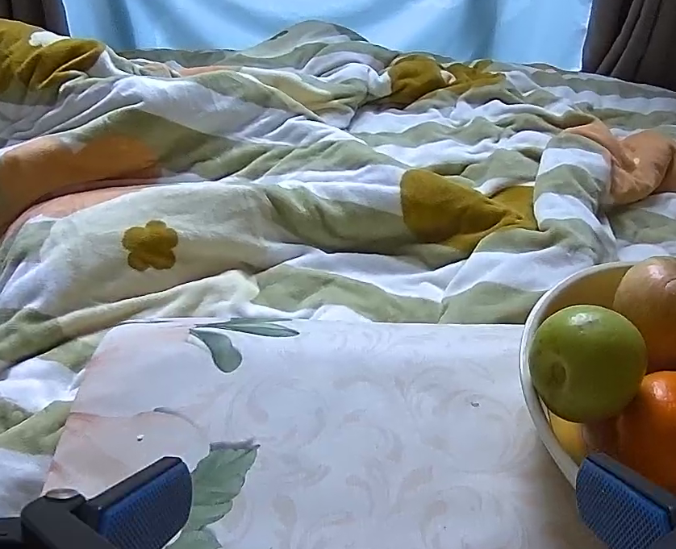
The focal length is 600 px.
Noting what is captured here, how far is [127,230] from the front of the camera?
65.3cm

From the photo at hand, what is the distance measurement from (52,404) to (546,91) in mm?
982

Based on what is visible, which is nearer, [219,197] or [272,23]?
[219,197]

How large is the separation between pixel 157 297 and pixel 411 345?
14.82 inches

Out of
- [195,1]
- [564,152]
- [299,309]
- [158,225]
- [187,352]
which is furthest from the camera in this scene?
[195,1]

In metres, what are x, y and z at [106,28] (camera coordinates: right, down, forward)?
(-0.590, -0.629, 1.359)

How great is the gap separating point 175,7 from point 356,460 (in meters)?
1.364

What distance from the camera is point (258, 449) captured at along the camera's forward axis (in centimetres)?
27.3

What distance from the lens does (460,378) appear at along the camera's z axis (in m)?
0.306

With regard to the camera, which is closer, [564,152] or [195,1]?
[564,152]

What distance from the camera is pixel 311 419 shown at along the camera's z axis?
286 mm

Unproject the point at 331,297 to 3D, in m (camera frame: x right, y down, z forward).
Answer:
(-0.007, 0.024, 0.614)

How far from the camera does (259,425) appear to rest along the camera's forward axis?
0.284 metres

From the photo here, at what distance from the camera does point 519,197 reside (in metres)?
0.755

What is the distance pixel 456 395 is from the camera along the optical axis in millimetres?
297

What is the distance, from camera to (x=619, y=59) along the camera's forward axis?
4.029 feet

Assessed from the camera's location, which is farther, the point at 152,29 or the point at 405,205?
the point at 152,29

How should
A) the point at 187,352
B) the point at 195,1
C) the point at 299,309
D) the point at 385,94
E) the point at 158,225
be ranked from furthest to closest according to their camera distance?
1. the point at 195,1
2. the point at 385,94
3. the point at 158,225
4. the point at 299,309
5. the point at 187,352

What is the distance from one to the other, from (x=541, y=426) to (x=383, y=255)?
460 mm

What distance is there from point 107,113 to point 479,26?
37.86 inches

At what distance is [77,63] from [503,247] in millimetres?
690

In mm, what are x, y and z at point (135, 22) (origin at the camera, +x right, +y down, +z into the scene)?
(-510, -635, 1354)

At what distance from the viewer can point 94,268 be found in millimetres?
625
